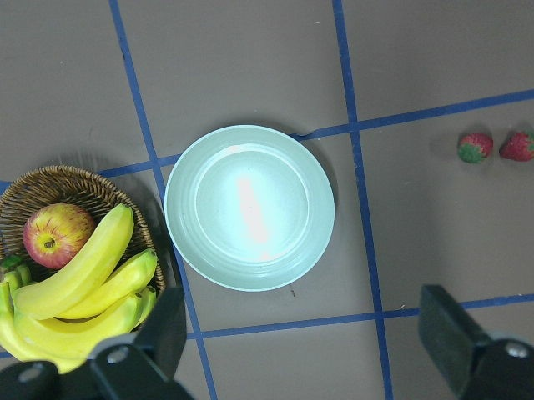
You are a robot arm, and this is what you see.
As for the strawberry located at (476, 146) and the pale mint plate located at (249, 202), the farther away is the pale mint plate.
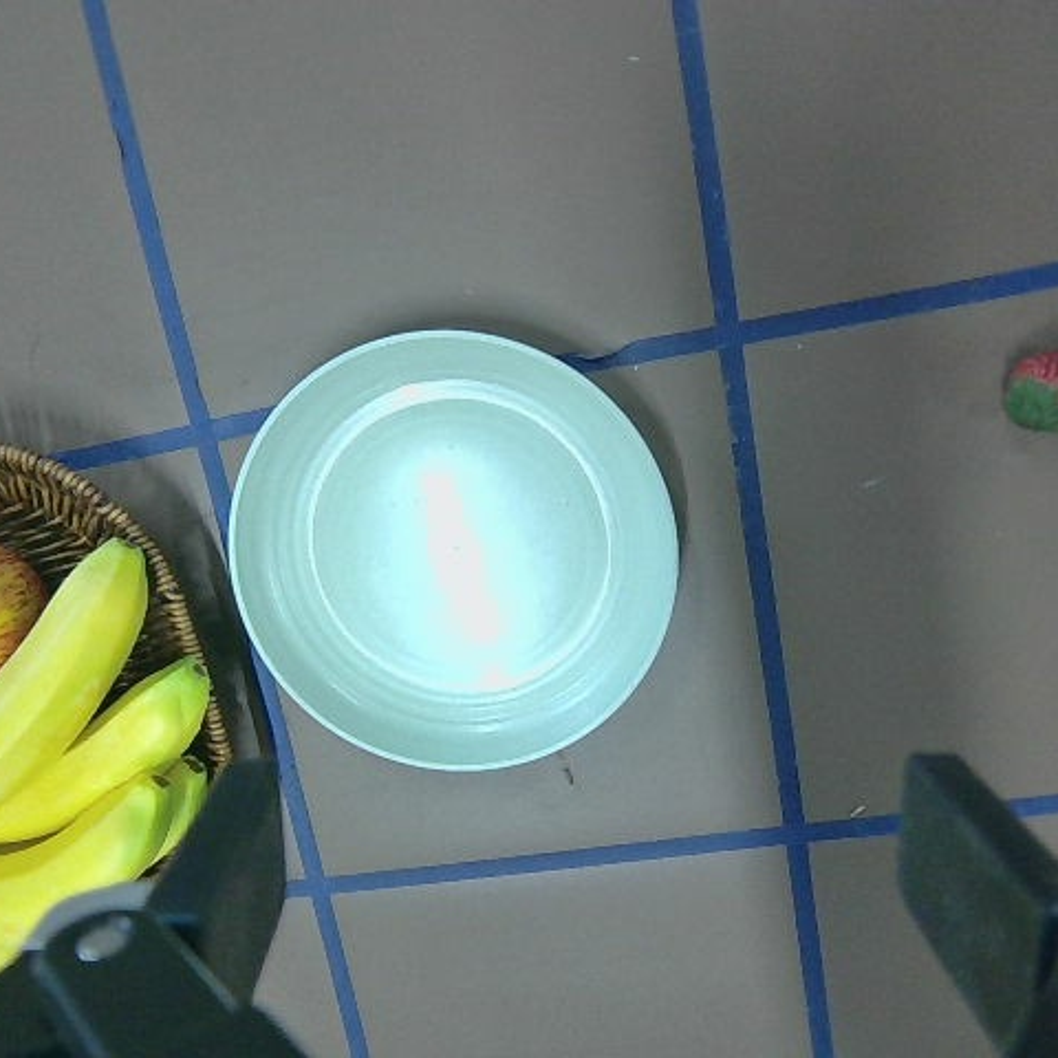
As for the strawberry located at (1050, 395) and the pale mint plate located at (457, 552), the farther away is the pale mint plate.
